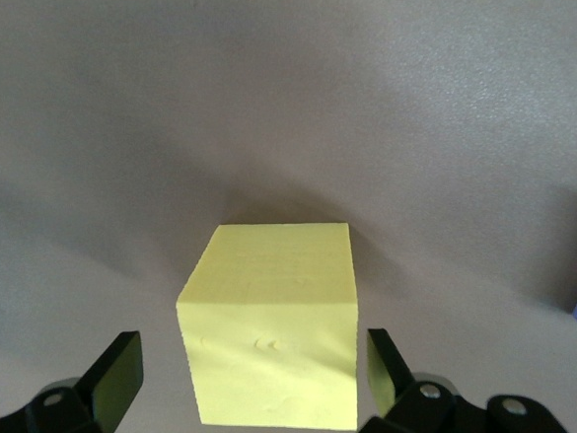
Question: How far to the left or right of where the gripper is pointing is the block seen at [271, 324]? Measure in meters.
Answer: 0.008m to the right

